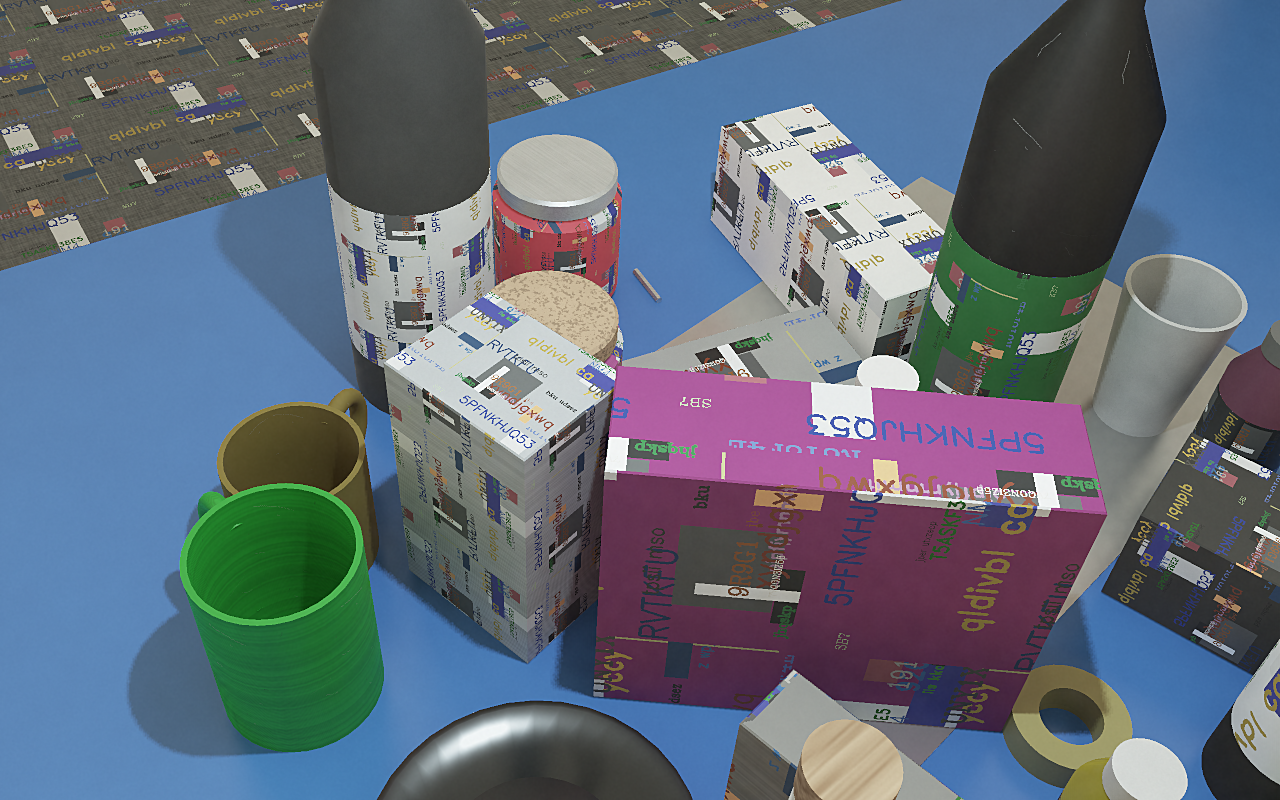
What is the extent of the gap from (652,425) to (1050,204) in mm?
238

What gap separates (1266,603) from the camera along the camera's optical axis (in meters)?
0.649

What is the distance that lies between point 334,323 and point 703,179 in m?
0.303

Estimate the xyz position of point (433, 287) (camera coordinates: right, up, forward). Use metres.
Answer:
(-0.114, 0.062, 0.707)

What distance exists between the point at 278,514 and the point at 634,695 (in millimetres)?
197

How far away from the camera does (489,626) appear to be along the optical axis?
670mm

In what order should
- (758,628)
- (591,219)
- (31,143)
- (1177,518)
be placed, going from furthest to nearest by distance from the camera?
1. (31,143)
2. (591,219)
3. (1177,518)
4. (758,628)

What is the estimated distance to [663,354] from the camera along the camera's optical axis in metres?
0.780

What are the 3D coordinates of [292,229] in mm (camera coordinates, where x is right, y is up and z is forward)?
(-244, 119, 901)

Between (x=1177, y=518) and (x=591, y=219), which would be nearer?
(x=1177, y=518)

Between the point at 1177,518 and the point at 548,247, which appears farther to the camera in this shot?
the point at 548,247

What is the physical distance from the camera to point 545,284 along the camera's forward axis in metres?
0.703

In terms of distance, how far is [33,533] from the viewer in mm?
705

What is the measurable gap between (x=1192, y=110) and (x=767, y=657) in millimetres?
708

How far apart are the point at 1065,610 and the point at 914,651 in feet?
0.476

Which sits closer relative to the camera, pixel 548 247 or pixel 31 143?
pixel 548 247

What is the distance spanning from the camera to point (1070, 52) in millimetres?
597

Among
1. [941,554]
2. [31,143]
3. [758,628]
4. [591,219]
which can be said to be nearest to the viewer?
[941,554]

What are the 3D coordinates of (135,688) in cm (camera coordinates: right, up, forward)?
(-25.2, -14.4, 64.2)

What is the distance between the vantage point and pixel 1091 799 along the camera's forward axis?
1.751ft

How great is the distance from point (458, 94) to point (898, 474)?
0.286 metres

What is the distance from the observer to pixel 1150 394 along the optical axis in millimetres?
770

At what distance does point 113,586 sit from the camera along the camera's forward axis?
68.4 centimetres
